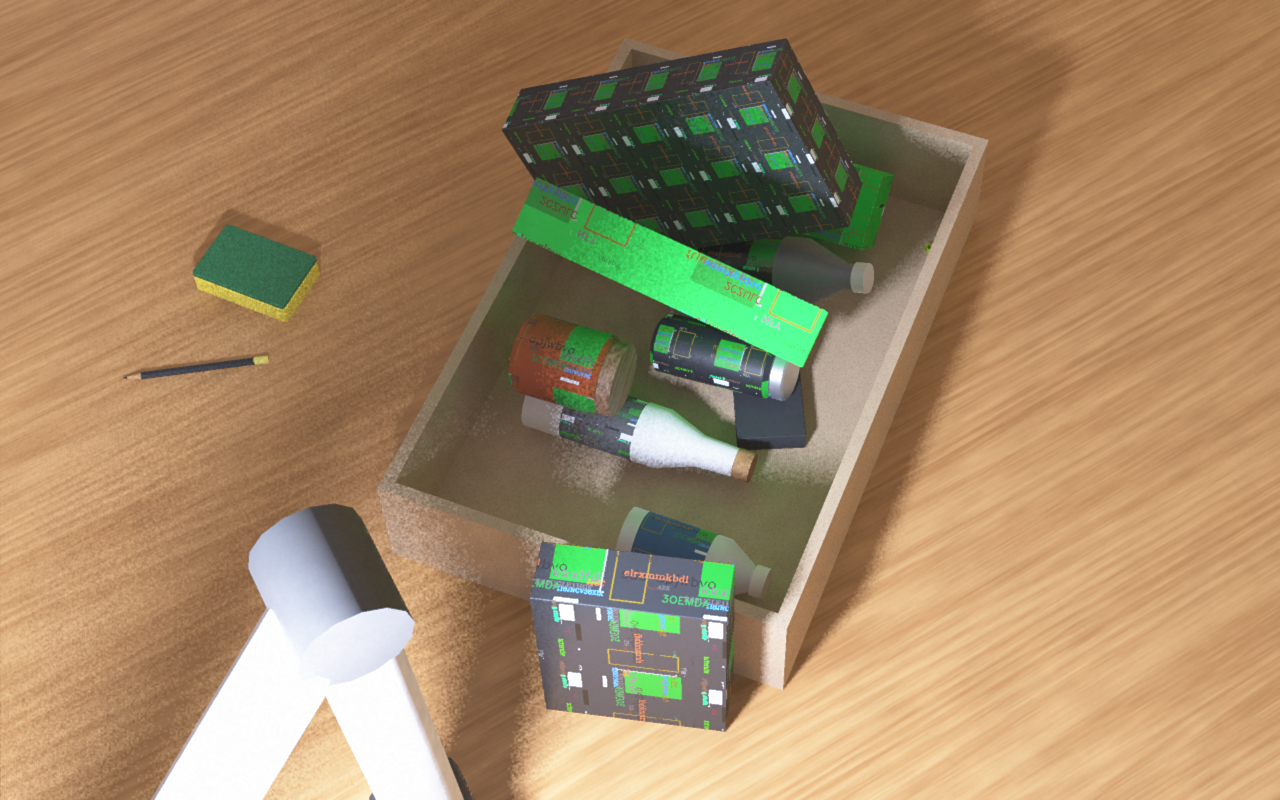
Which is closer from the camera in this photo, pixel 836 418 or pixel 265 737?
pixel 265 737

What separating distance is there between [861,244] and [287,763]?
770 millimetres

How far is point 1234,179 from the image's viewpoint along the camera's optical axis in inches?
90.86

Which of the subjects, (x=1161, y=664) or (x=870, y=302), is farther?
(x=870, y=302)

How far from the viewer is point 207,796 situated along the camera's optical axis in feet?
4.637

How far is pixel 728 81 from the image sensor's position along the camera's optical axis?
6.505 feet

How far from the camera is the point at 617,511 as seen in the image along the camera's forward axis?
209.7 cm

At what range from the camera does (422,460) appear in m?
2.040

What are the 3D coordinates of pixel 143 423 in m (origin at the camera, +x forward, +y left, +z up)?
(2.173, 0.501, -0.024)

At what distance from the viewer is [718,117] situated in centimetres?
200.7

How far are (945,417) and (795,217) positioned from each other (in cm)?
25.7

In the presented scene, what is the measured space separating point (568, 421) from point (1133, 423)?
0.561m

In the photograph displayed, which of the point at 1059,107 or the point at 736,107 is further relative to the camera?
the point at 1059,107

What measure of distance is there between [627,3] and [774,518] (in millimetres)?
706

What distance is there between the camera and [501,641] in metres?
2.025

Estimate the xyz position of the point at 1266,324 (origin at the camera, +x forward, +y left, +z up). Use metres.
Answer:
(2.201, -0.640, 0.077)

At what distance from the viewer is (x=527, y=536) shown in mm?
1949
